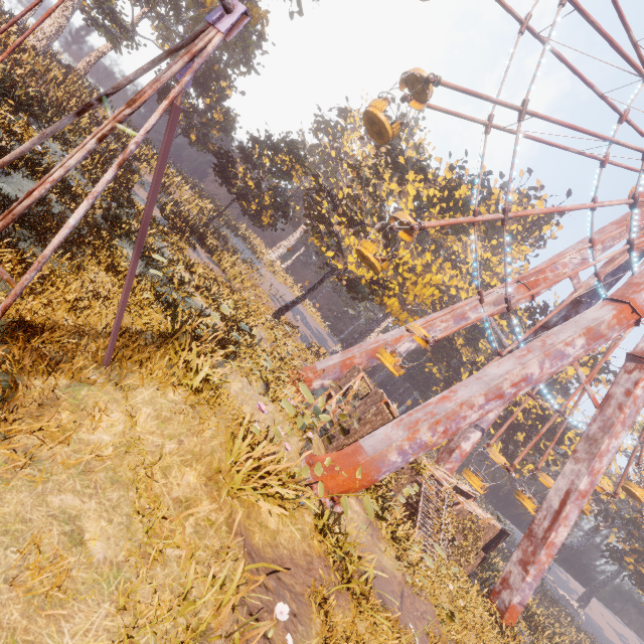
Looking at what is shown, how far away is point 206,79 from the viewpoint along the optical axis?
110 feet

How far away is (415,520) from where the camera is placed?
57.0ft

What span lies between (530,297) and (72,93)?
126 feet

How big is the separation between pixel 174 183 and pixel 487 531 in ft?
129

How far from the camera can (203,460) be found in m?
6.71

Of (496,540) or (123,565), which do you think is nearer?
(123,565)

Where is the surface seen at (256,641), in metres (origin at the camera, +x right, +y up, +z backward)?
(-0.88, -4.25, -4.28)

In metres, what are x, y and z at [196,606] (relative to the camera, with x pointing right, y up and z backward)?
(-1.63, -3.71, -4.20)

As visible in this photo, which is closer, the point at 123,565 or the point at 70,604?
the point at 70,604

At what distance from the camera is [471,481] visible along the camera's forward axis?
66.1 feet

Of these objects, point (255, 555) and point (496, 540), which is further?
point (496, 540)

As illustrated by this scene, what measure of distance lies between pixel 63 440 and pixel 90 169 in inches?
631

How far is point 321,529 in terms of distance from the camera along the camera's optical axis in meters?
8.79

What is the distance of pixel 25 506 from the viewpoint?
4035mm

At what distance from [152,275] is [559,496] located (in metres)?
23.3

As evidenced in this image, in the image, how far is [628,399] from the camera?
54.9 feet

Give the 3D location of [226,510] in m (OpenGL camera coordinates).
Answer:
(-1.90, -3.78, -6.45)

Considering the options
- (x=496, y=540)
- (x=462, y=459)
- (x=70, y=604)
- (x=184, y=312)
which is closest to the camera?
(x=70, y=604)

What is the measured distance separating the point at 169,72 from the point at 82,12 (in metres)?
39.7

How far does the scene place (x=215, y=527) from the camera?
615 centimetres

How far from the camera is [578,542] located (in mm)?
50906

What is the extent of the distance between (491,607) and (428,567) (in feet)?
21.6

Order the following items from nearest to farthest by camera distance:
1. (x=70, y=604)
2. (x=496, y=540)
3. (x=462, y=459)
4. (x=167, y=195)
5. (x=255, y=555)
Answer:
(x=70, y=604), (x=255, y=555), (x=496, y=540), (x=462, y=459), (x=167, y=195)
